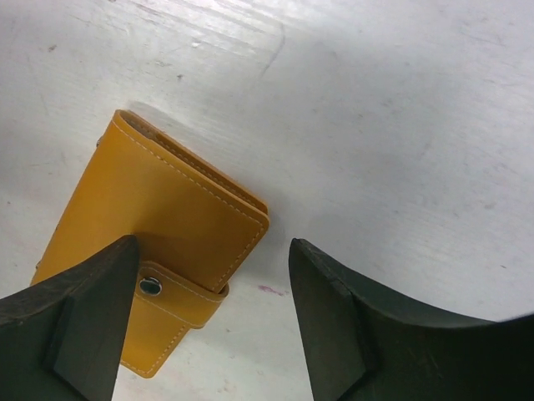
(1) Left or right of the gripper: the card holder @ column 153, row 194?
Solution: left
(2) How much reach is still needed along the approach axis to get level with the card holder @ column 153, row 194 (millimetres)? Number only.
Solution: 11
